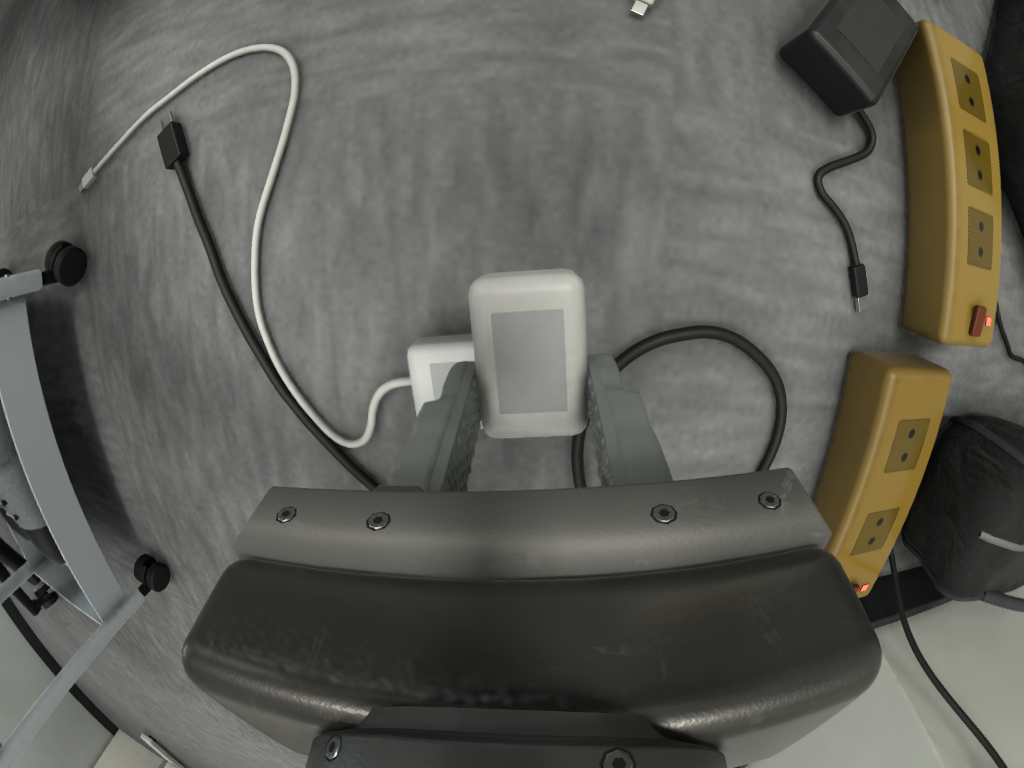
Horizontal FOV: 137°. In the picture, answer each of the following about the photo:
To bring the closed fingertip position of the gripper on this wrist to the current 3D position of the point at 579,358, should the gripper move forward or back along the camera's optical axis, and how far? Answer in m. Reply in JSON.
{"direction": "back", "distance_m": 0.019}

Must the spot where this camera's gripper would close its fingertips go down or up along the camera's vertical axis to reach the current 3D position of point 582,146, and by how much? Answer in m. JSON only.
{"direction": "up", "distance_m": 0.131}

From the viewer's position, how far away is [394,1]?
183 millimetres

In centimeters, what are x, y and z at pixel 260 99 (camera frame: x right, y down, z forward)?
(-16.8, -19.0, 20.6)

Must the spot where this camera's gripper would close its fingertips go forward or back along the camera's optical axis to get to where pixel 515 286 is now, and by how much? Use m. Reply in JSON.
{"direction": "back", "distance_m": 0.026}

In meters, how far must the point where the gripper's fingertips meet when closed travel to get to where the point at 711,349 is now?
0.14

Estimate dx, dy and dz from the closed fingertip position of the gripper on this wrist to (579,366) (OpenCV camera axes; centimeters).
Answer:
(1.5, -0.5, -1.8)

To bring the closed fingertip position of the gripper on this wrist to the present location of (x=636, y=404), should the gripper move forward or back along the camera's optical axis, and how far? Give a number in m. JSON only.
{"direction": "back", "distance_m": 0.042}

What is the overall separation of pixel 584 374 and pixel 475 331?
41 millimetres

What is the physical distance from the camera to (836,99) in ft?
0.54

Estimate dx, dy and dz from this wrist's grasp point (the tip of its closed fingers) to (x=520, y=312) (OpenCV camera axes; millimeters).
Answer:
(-5, -22, -24)

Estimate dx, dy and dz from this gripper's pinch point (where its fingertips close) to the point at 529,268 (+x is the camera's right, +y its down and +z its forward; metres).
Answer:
(0.002, -0.064, 0.072)

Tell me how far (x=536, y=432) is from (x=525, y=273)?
0.186 feet

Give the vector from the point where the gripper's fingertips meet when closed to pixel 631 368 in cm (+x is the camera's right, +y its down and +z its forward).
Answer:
(6.4, -0.8, 8.6)

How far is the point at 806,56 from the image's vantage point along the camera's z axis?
0.505 feet

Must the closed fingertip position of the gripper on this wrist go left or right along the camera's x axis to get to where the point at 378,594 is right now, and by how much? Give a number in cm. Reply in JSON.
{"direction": "left", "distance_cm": 2.8}

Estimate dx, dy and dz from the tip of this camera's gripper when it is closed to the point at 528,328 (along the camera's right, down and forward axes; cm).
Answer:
(-0.3, -1.7, -2.3)

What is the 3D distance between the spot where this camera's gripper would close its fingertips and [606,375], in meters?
0.03

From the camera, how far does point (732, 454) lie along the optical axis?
0.26m

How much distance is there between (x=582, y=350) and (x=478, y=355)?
0.117 feet
